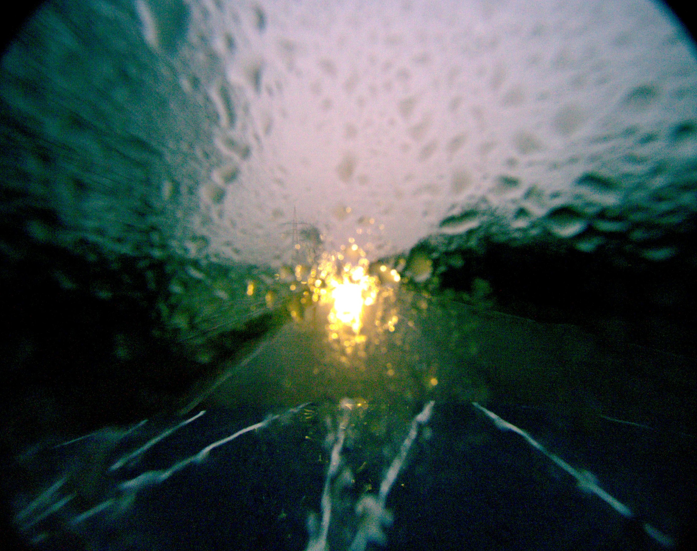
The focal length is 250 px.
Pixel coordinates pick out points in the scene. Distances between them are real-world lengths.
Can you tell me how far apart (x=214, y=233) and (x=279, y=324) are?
154 inches

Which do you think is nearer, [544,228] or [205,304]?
[544,228]

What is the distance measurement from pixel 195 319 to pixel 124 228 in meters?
16.8

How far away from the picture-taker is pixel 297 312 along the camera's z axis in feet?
40.6

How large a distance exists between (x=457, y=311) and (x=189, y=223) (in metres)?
10.8

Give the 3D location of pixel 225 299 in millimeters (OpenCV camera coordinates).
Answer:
(-18419, 3638, 36954)

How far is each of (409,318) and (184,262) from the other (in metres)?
7.69

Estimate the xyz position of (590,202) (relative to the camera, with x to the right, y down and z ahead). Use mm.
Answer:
(9972, -2968, 10059)

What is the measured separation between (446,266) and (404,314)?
16427 mm

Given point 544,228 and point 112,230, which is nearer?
point 112,230

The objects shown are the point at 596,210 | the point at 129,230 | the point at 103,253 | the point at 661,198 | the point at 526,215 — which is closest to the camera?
the point at 103,253

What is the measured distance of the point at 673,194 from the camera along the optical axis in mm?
7870

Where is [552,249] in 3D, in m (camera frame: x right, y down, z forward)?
(10.01, -1.25, 11.98)

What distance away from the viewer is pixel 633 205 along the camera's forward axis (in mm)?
9055

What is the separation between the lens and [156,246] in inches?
255

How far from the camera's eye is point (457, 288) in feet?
77.2

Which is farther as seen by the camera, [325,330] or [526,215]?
[526,215]

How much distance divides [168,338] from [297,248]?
28.0m

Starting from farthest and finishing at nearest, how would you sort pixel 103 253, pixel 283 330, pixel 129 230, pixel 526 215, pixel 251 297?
pixel 251 297 → pixel 526 215 → pixel 283 330 → pixel 129 230 → pixel 103 253

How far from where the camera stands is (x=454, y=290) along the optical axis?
77.0 feet

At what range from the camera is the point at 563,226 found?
11841 mm

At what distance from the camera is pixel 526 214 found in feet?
49.4

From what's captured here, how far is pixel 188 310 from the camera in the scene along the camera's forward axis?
25484mm
